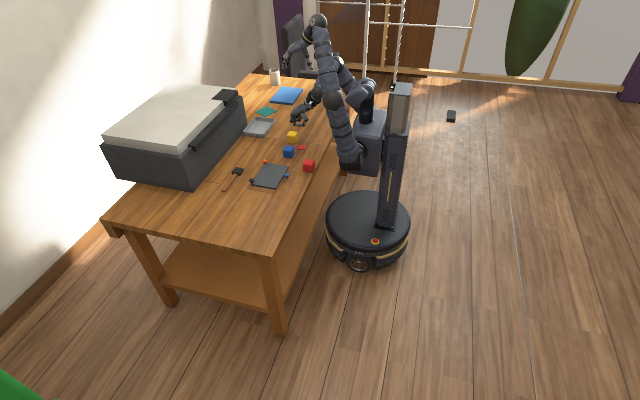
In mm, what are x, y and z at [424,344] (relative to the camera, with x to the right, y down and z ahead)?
(554, 765, 1924)

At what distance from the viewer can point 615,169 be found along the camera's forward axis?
2961 mm

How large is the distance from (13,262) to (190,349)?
3.722 feet

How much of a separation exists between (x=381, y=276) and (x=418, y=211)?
665 mm

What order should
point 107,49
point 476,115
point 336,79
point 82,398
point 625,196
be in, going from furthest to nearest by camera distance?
point 476,115 > point 625,196 > point 107,49 > point 82,398 > point 336,79

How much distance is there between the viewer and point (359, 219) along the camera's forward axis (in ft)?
7.418

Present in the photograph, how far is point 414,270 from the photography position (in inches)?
89.74

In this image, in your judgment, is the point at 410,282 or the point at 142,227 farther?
the point at 410,282

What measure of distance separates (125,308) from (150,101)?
1207 millimetres

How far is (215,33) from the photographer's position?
3.549 metres

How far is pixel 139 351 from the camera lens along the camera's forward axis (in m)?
1.943

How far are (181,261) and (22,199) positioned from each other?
3.137 ft

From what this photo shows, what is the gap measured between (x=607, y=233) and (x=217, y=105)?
8.648ft

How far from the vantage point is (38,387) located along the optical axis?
1820mm

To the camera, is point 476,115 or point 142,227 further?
point 476,115

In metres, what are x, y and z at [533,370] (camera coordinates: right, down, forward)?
(1.063, 0.849, 1.809)

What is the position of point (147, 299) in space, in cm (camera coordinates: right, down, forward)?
(-103.6, 59.8, 218.1)

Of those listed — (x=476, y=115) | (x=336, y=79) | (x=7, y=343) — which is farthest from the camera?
(x=476, y=115)

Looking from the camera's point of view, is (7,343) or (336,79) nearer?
(336,79)

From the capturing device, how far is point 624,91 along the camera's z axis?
3.704m

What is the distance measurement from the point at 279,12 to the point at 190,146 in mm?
3052

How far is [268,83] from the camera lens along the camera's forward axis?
8.529 ft

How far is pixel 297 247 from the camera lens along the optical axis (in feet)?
6.875
